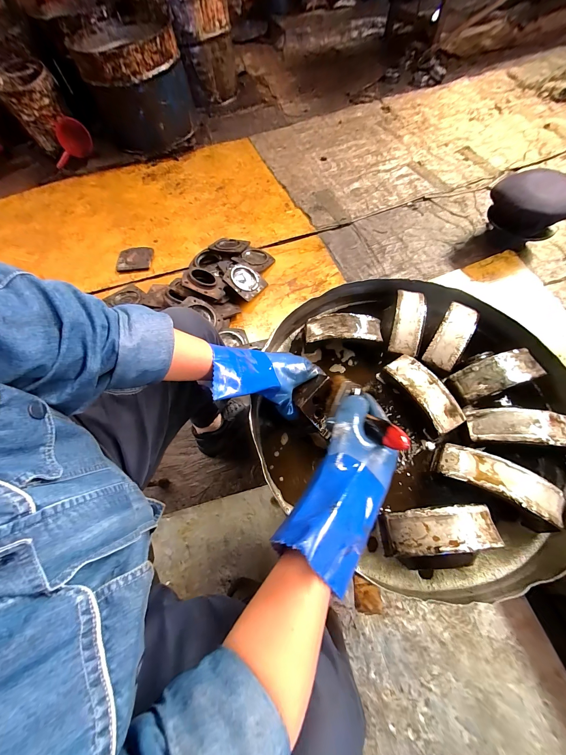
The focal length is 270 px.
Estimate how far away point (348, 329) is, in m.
0.563
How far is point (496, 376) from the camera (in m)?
0.496
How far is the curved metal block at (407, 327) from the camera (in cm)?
58.1
